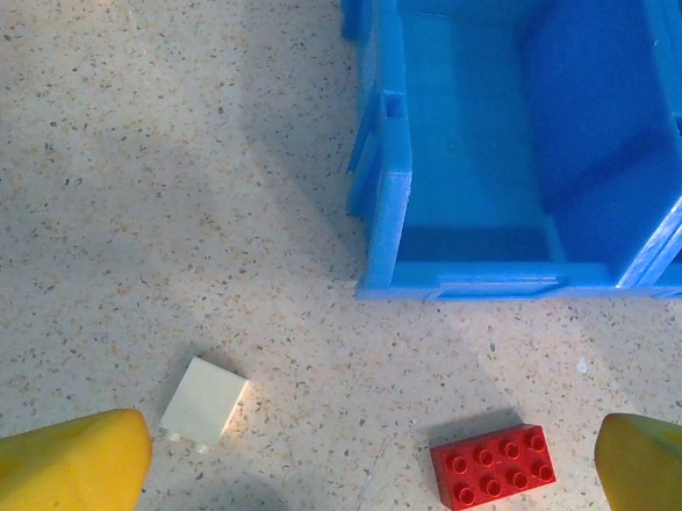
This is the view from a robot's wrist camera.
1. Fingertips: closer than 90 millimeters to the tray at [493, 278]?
No
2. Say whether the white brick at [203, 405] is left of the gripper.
Yes
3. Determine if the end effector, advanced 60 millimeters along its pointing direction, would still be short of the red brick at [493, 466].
Yes
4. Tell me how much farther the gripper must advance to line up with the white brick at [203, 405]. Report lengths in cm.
About 10.8 centimeters
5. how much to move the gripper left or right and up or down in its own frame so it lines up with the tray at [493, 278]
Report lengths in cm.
Right by 6.5 centimeters and down by 4.1 centimeters
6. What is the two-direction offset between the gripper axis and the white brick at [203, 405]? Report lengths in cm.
Left by 8.7 centimeters and down by 9.7 centimeters
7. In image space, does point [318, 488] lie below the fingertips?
Yes
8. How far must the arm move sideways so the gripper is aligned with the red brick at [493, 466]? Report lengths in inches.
Right by 2.7 inches
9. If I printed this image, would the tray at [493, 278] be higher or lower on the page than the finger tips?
Higher
